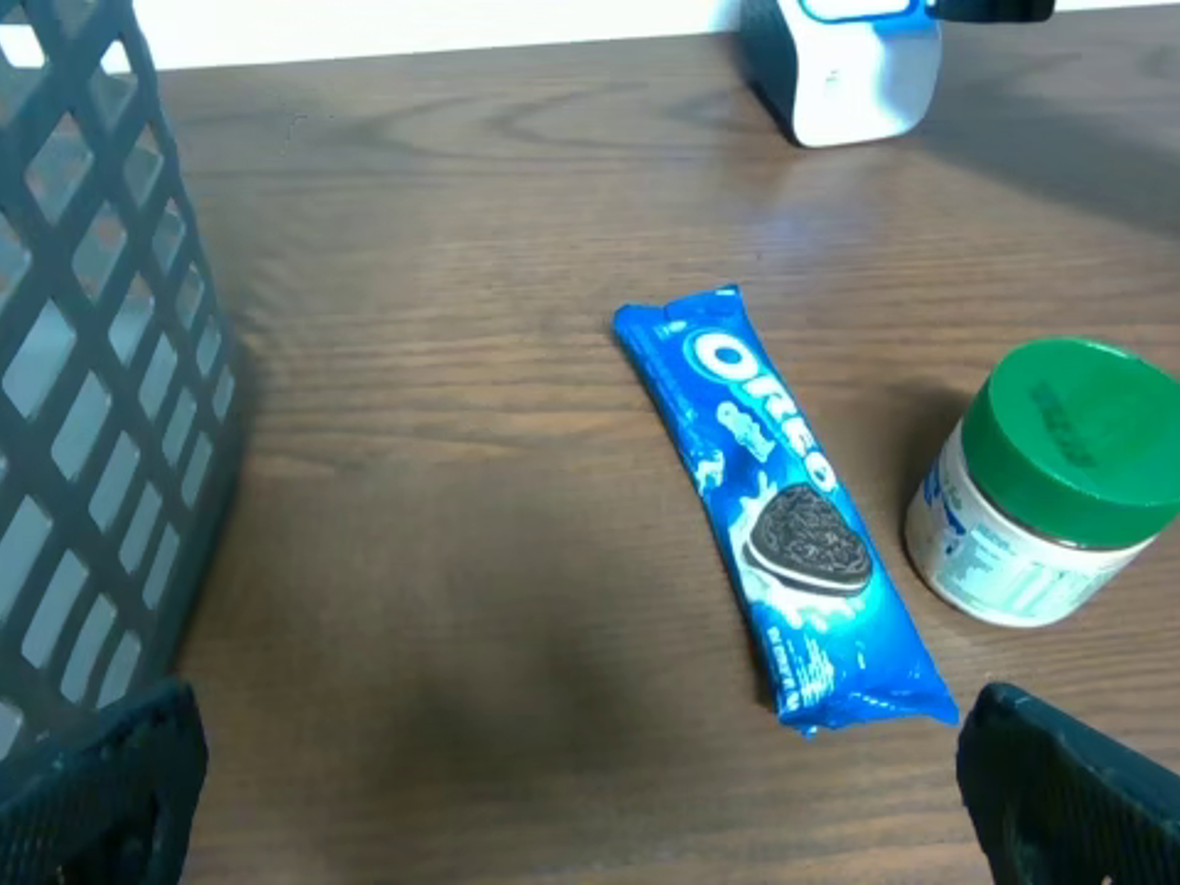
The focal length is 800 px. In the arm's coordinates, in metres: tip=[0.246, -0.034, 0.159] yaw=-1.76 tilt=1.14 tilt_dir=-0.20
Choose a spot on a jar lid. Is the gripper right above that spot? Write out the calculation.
Jar lid: at (1092, 451)
Spot straight below the gripper: below the image
Gap right in the image ≈ 0.153 m
Gap up in the image ≈ 0.110 m
Image right, in the arm's axes = (cos(yaw), sin(yaw)) = (cos(-1.76), sin(-1.76)) = (-0.188, -0.982)
Image up, in the arm's axes = (-sin(yaw), cos(yaw)) = (0.982, -0.188)
Move = gap right × image right + gap up × image up = 0.153 × (-0.188, -0.982) + 0.110 × (0.982, -0.188) = (0.079, -0.171) m
Target = tip + move = (0.246, -0.034) + (0.079, -0.171) = (0.325, -0.205) m
Distance to move = √(0.079² + (-0.171)²) = 0.188 m
Lined up (within 0.02 m)? 0.188 ≥ 0.02, so no
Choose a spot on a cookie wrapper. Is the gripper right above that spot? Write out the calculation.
Cookie wrapper: at (841, 647)
Spot straight below the gripper: below the image
Gap right in the image ≈ 0.089 m
Gap up in the image ≈ 0.076 m
Image right, in the arm's axes = (cos(yaw), sin(yaw)) = (cos(-1.76), sin(-1.76)) = (-0.188, -0.982)
Image up, in the arm's axes = (-sin(yaw), cos(yaw)) = (0.982, -0.188)
Move = gap right × image right + gap up × image up = 0.089 × (-0.188, -0.982) + 0.076 × (0.982, -0.188) = (0.058, -0.102) m
Target = tip + move = (0.246, -0.034) + (0.058, -0.102) = (0.304, -0.136) m
Distance to move = √(0.058² + (-0.102)²) = 0.117 m
Lined up (within 0.02 m)? 0.117 ≥ 0.02, so no
